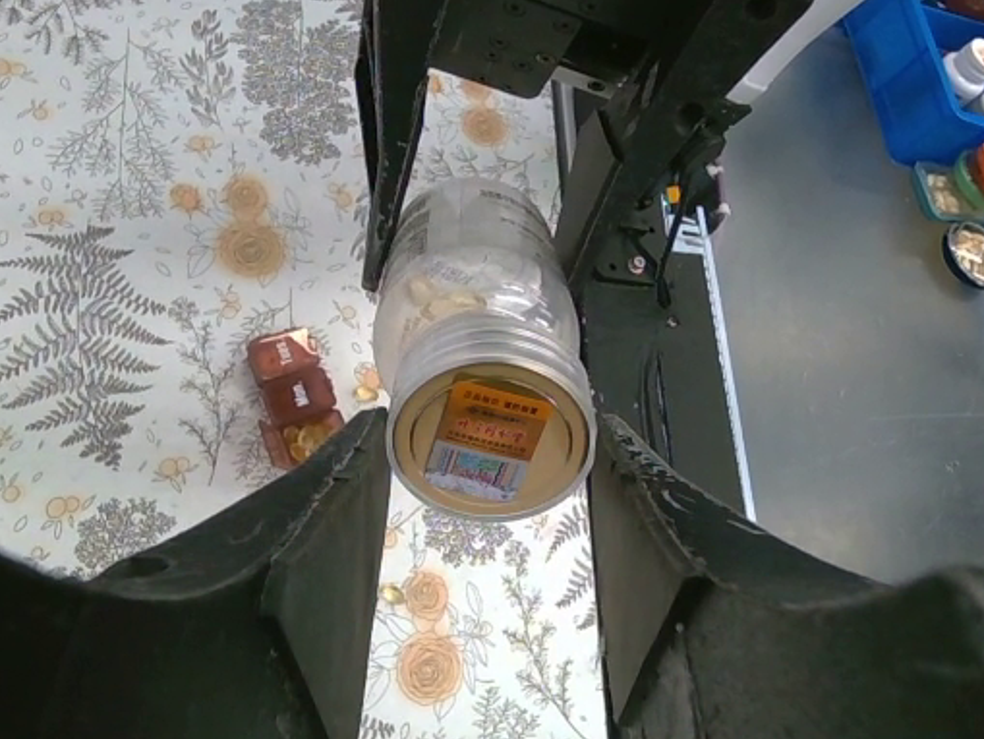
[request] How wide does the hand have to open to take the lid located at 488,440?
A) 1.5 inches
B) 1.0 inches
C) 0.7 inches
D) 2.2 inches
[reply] A
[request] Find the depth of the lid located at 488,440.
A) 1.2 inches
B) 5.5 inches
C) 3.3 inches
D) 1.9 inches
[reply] B
